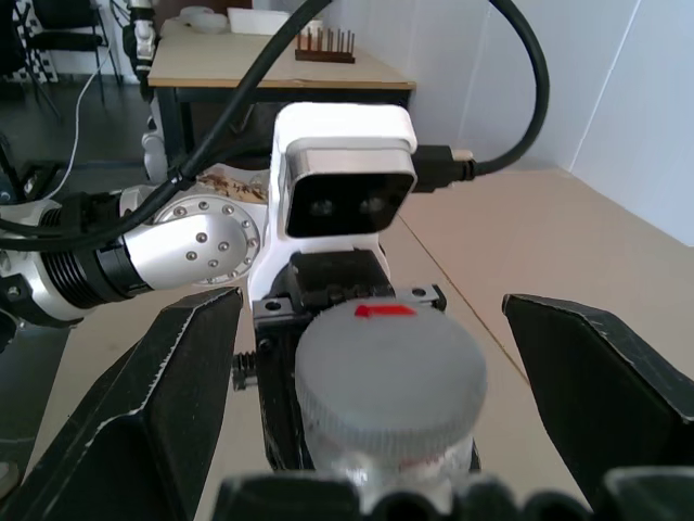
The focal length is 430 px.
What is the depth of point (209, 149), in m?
0.157
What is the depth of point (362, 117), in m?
0.136
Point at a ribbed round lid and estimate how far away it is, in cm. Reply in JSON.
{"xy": [392, 375], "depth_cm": 9.5}
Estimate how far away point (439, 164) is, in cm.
15.7
